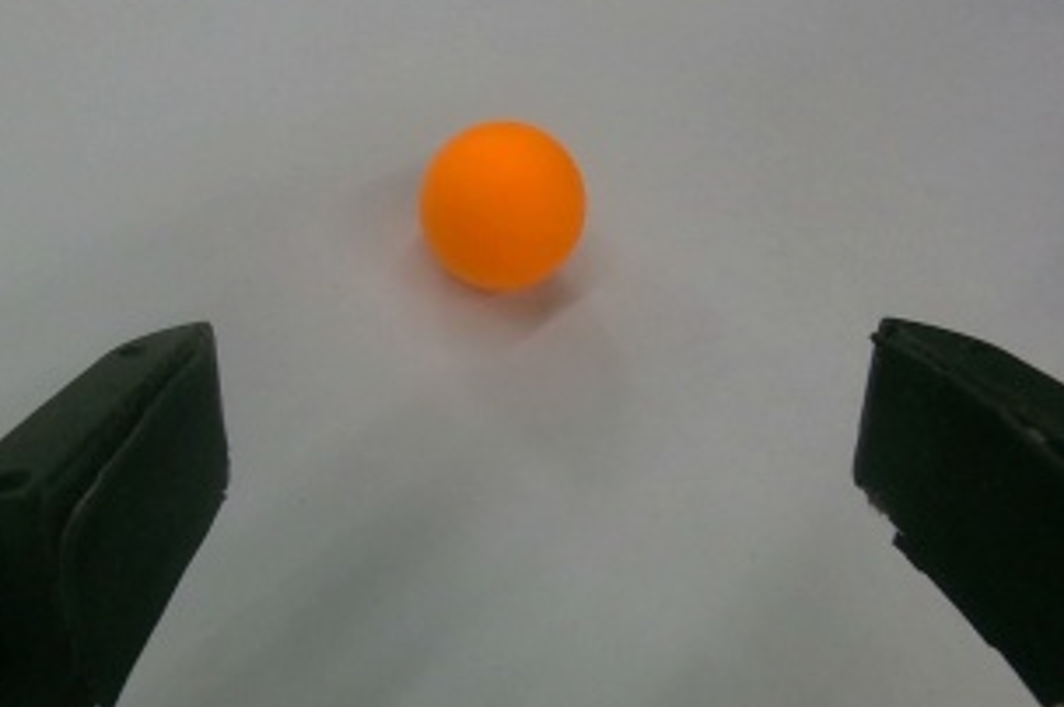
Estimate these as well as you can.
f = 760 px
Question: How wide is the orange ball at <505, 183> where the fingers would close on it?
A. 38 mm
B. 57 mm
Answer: A

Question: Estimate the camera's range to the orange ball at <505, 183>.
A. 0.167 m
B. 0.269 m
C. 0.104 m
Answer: A

